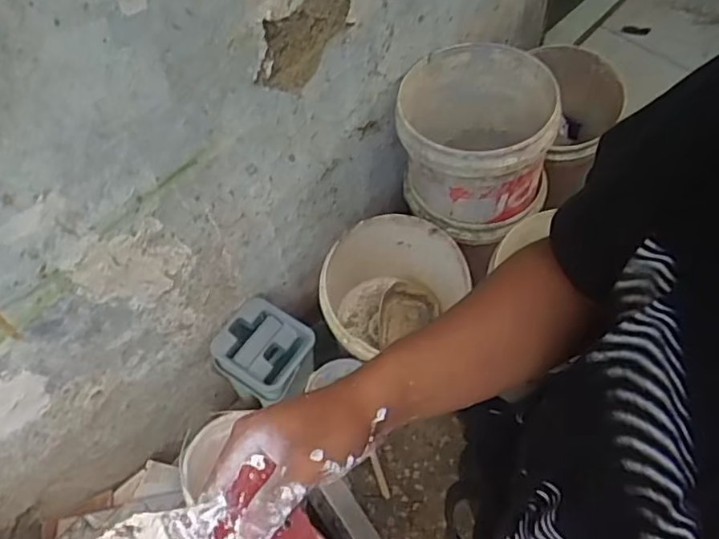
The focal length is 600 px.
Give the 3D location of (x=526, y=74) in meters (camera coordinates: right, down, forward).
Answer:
(0.358, -0.417, 1.286)

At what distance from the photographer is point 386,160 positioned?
144.5cm

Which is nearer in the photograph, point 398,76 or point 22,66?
point 22,66

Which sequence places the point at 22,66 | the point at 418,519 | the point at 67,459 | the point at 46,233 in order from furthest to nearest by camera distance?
the point at 418,519 > the point at 67,459 > the point at 46,233 > the point at 22,66

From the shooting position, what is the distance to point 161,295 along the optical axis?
1069 millimetres

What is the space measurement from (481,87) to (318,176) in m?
0.418

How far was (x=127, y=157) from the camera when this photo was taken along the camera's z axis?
0.830 m

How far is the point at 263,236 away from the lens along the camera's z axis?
1.213 metres

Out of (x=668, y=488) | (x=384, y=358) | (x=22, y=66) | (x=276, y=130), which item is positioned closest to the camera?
(x=668, y=488)

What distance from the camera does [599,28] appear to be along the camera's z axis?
7.049 feet

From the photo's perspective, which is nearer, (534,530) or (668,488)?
(668,488)

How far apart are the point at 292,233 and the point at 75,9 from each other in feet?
2.303

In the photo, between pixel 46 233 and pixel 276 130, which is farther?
pixel 276 130

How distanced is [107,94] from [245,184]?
350 millimetres

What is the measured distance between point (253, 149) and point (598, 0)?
1.745 meters

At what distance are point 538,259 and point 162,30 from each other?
56.4cm

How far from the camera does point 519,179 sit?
1.233 meters

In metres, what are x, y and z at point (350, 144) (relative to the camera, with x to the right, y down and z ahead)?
(-0.019, -0.259, 1.247)

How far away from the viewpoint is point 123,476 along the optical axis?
4.343 ft

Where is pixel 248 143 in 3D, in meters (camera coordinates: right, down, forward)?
(-0.188, -0.214, 1.016)

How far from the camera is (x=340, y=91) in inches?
44.29

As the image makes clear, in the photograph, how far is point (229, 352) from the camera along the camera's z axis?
1.257m

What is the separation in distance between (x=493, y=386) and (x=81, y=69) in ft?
1.947
